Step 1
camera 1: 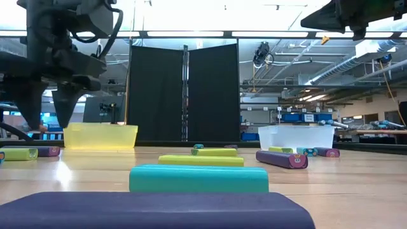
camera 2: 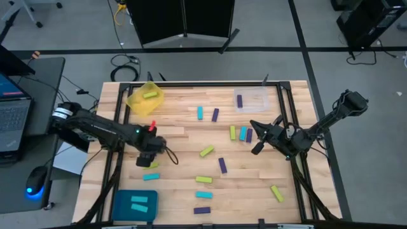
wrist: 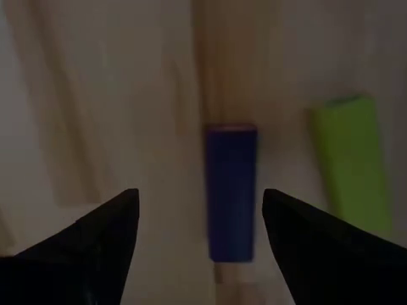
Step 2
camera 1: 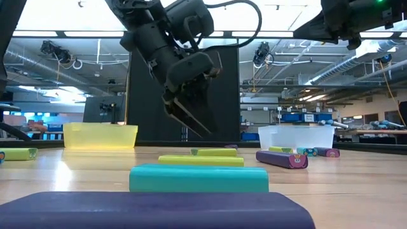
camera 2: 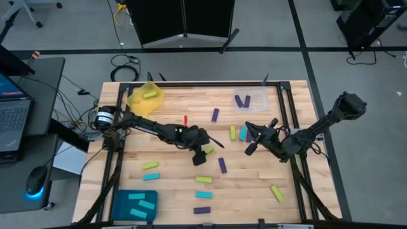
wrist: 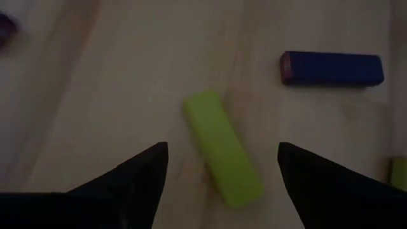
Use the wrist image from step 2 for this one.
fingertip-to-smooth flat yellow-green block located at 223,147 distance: 0.9 inches
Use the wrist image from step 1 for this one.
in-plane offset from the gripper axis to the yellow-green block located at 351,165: right: 2.8 inches, up: 0.3 inches
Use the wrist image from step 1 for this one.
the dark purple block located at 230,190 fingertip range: 1.5 inches
